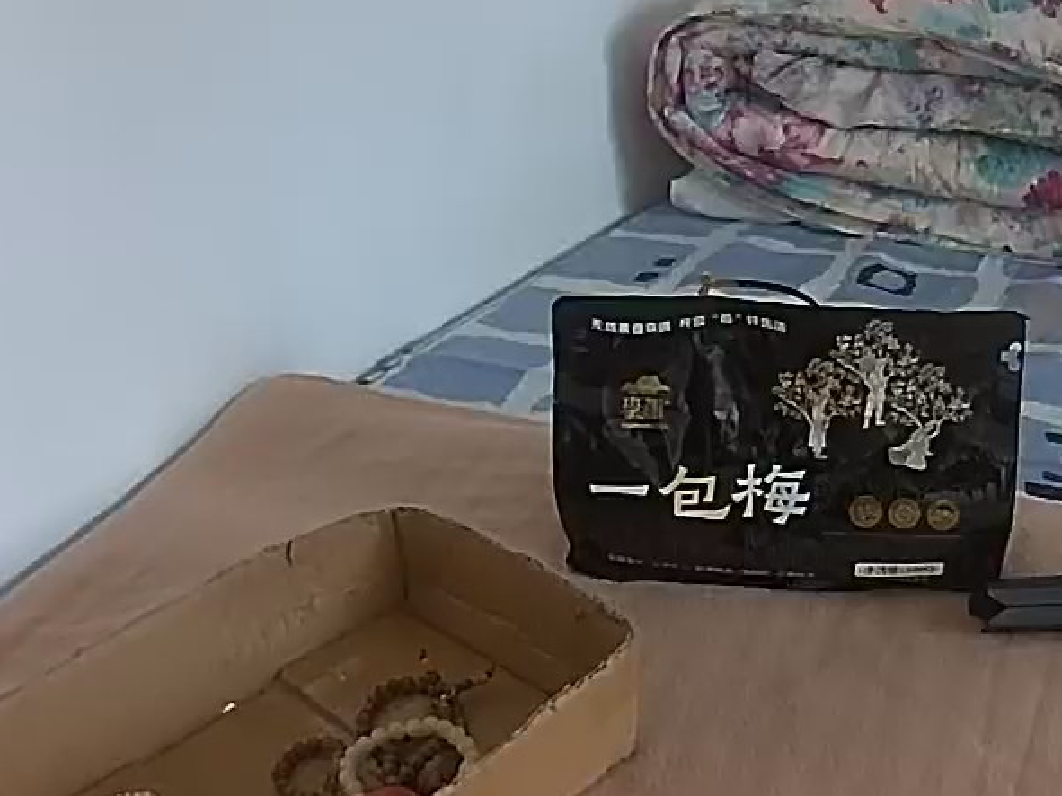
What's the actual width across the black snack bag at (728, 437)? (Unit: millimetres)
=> about 144 mm
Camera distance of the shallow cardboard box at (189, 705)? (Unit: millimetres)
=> about 465 mm
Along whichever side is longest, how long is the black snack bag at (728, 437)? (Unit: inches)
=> about 9.2 in
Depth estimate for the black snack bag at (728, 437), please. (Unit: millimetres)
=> about 550 mm
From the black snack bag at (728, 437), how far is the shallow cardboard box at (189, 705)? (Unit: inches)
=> about 11.4 in
